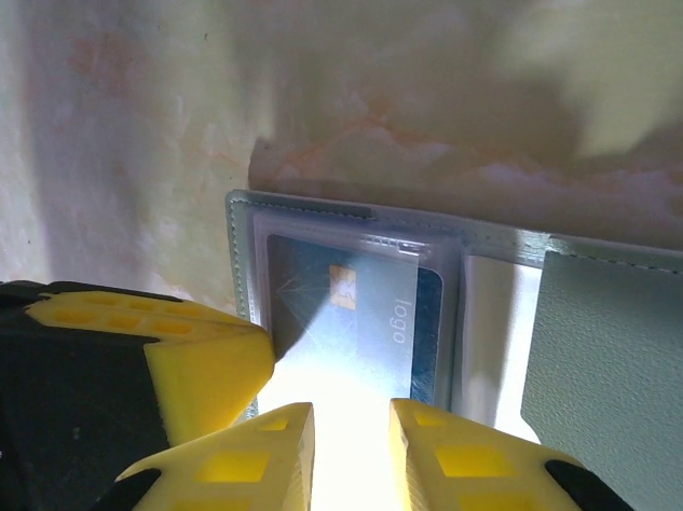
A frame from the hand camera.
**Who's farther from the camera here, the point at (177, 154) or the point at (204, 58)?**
point at (177, 154)

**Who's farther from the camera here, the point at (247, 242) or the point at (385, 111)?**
point at (247, 242)

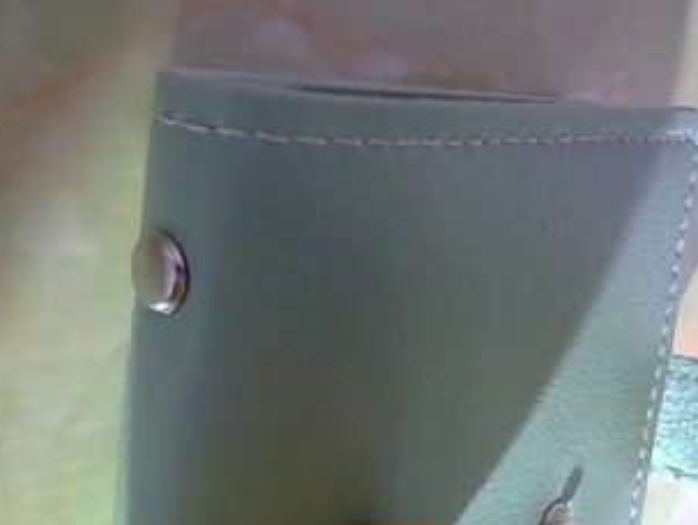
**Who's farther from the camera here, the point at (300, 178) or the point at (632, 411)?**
point at (632, 411)

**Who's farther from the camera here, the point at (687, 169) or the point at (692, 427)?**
point at (692, 427)

